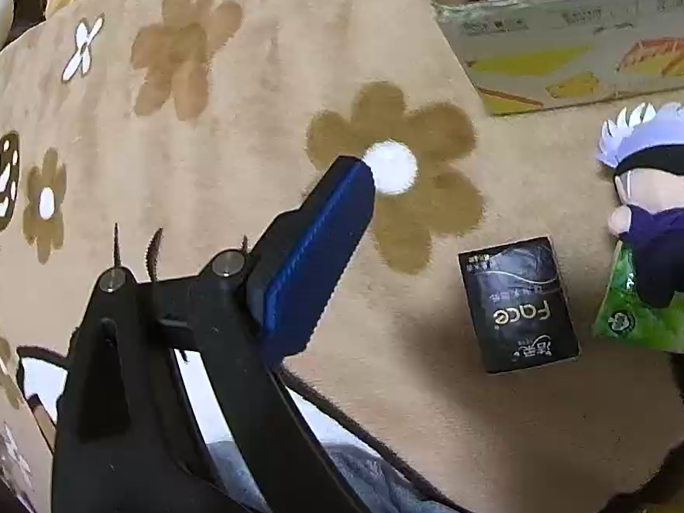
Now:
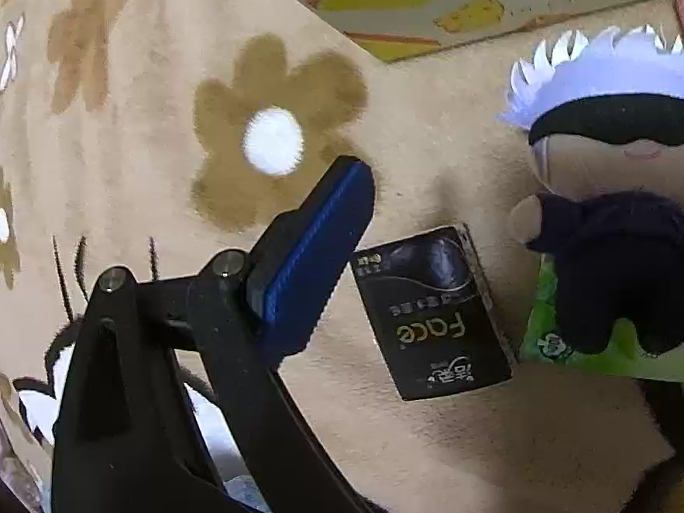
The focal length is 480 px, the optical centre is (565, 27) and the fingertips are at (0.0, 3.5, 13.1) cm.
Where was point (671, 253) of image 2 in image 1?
out of view
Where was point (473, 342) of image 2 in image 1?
[554, 324]
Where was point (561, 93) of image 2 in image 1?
[639, 142]
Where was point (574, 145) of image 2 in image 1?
[650, 175]
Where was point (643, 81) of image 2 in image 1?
out of view
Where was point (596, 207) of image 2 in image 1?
[664, 215]
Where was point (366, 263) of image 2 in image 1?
[476, 260]
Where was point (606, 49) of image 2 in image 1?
[672, 115]
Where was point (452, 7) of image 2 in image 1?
[563, 78]
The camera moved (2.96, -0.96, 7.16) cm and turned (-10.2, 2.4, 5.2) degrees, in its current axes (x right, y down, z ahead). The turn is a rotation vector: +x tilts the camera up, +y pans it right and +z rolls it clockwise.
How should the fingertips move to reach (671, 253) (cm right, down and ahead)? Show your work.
In image 1: out of view, so can't triangulate
Depth by eye ≈ 11.1 cm
Right of the camera ≈ 2.7 cm
Down from the camera ≈ 5.8 cm
Offset = (right, down, depth) - fingertips = (2.7, 5.8, 11.1) - (0.0, 3.5, 13.1) = (2.7, 2.3, -2.0) cm
Between the fingers? maybe
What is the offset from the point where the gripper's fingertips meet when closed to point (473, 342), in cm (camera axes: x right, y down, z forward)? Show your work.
In image 1: (554, 324)
Lens distortion: significant, but it mostly cancels in the depth
Without the rotation = (554, 324) rotated by (10.2, -2.4, -5.2) degrees = (557, 217)
Disparity in y = 217 - 342 = -125 px
Pixels from centre = 217 - 27 = 190 px
Depth = (focal length × move down - pixels from centre × move ahead) / disparity = (480 × (-0.96) - 190 × 7.16) / (-125) = (-460.8 - 1360.4) / (-125) = -1821.2 / (-125) = 14.6 cm
Right of the camera ≈ -3.4 cm
Down from the camera ≈ 11.6 cm
Offset = (right, down, depth) - fingertips = (-3.4, 11.6, 14.6) - (0.0, 3.5, 13.1) = (-3.4, 8.1, 1.5) cm
Between the fingers? no
